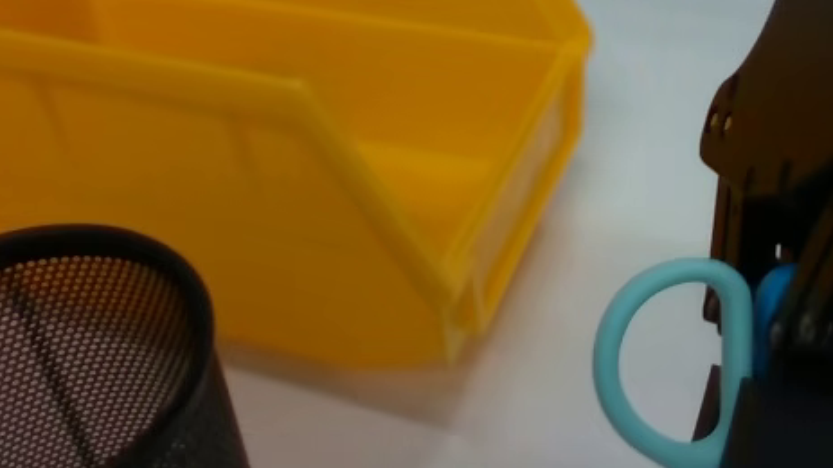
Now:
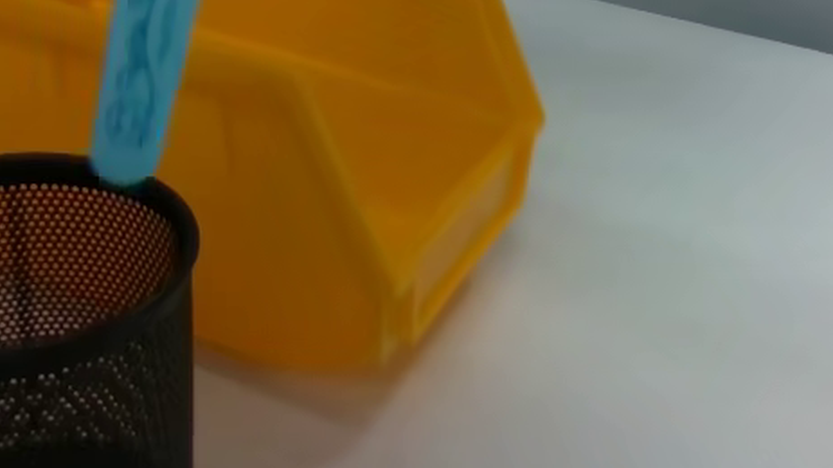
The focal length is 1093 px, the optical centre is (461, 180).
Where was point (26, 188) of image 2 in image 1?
[23, 267]
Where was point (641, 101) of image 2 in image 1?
out of view
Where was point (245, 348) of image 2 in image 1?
[307, 352]
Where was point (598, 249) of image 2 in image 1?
[674, 161]
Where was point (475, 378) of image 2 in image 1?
[559, 343]
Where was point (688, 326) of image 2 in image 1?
hidden
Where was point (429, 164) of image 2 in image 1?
[474, 103]
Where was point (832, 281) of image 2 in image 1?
out of view
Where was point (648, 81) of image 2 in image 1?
out of view
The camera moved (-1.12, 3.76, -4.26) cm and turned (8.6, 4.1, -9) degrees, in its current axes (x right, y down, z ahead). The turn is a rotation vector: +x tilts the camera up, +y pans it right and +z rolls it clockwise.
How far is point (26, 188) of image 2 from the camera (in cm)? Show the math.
Match in image 1: (23, 267)
Lens distortion: small
Corrected for the turn = (23, 267) rotated by (-8.6, -4.1, 9) degrees = (-102, 360)
Disparity in y = 360 - 188 = 172 px
Pixels from centre = 360 - 180 = 180 px
Depth = (focal length × move down - pixels from centre × move ahead) / disparity = (1093 × 3.76 - 180 × (-4.26)) / 172 = (4109.68 - (-766.8)) / 172 = 4876.48 / 172 = 28.4 cm
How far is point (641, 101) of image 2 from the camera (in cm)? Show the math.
Match in image 1: out of view, so can't triangulate
Depth ≈ 61.2 cm
